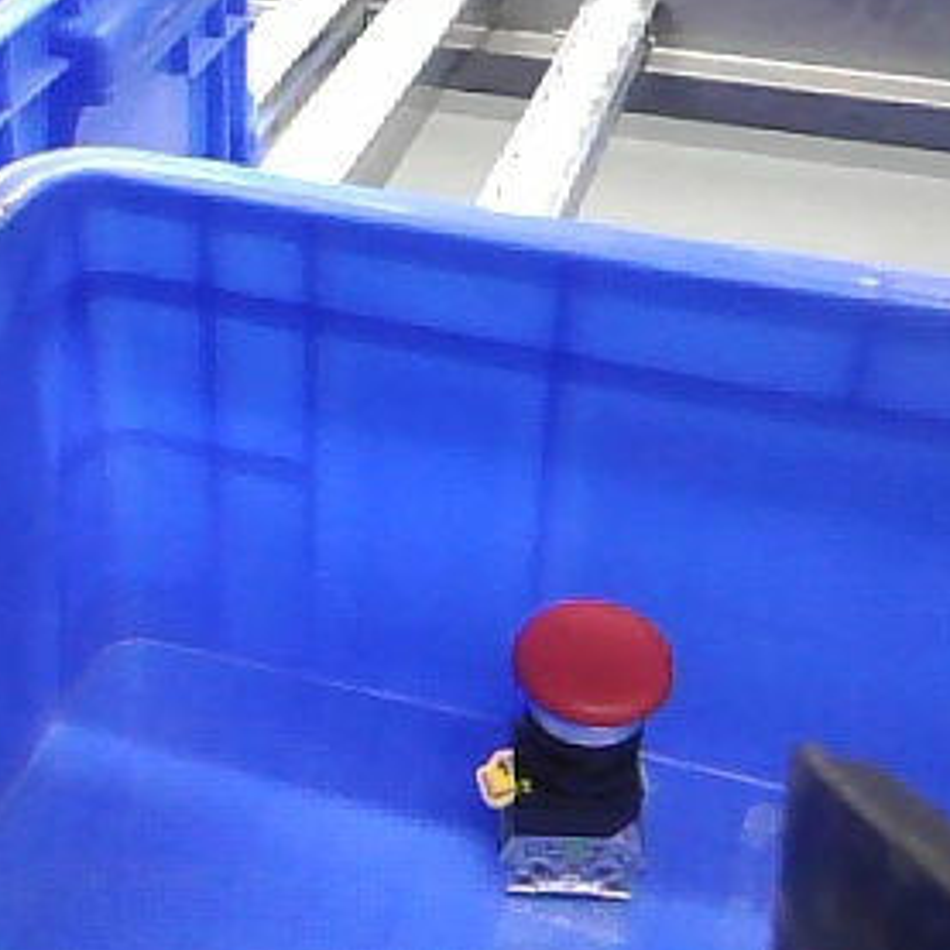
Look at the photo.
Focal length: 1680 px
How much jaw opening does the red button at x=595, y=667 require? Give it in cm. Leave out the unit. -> 3.6
